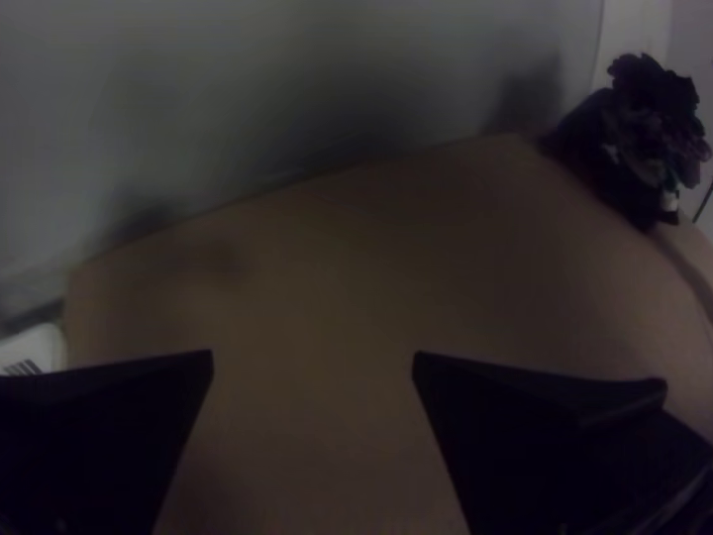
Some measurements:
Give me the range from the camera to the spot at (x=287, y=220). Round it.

Estimated at 48 cm.

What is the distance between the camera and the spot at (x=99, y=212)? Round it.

50 cm or so.

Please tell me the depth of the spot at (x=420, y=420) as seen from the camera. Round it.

Close to 29 cm.

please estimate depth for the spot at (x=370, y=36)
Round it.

Close to 52 cm.

